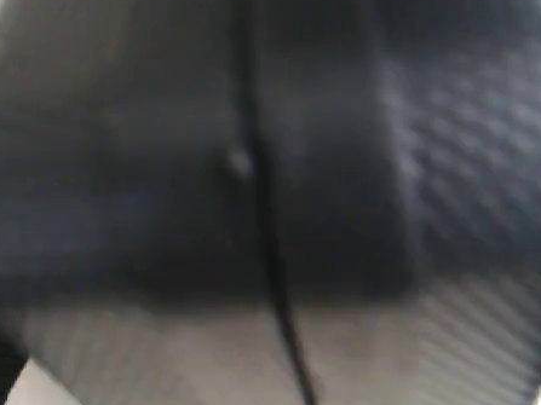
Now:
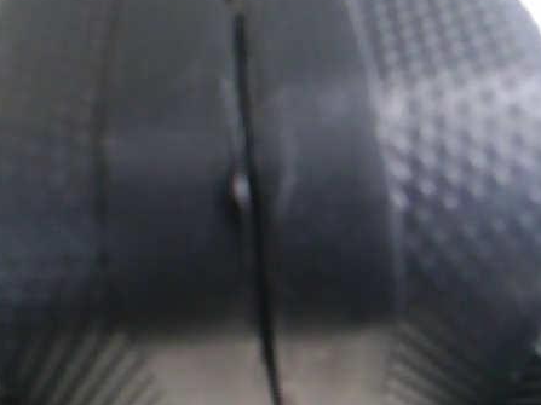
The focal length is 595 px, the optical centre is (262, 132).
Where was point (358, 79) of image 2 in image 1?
moved
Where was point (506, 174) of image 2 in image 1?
moved
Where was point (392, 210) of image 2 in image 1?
moved
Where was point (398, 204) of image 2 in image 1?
moved
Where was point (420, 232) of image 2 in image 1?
moved
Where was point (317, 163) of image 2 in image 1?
moved
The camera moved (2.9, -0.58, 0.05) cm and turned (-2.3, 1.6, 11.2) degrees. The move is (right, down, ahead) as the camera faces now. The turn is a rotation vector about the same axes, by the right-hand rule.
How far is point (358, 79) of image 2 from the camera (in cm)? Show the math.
In image 1: it moved, so can't triangulate
Depth by eye ~ 5.2 cm
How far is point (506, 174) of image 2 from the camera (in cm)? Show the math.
In image 1: it moved, so can't triangulate
Depth by eye ~ 5.3 cm
